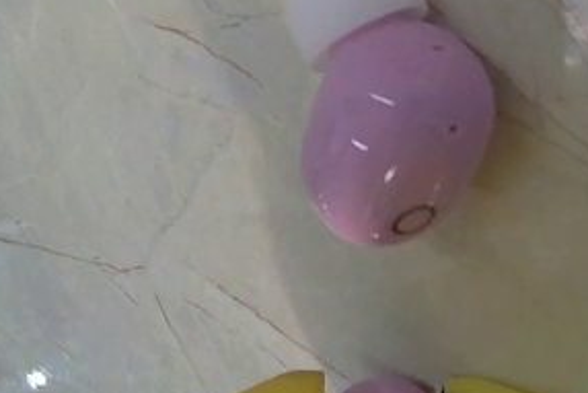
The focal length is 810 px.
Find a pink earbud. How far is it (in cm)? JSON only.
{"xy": [399, 126], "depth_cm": 6.5}
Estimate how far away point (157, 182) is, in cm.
11.5
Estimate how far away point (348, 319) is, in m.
0.100
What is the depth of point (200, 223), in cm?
11.2
